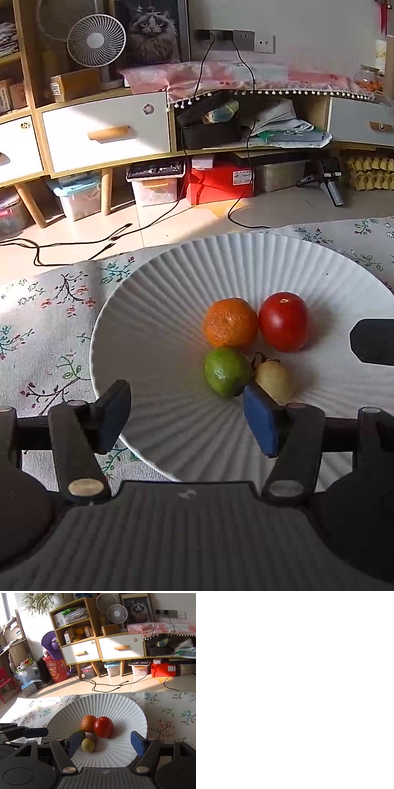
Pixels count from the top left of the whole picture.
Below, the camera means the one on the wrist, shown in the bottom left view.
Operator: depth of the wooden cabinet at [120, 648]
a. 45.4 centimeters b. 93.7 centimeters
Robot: b
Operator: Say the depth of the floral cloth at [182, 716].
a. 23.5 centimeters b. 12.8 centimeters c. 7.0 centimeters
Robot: a
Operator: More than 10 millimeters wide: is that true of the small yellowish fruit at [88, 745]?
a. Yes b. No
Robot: a
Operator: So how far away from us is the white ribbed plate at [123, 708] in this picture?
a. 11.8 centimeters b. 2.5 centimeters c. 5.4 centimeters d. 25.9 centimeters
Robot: d
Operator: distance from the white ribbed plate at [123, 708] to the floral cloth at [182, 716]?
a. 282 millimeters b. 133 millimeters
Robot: b
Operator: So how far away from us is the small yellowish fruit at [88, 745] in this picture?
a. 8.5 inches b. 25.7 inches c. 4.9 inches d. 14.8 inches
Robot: a
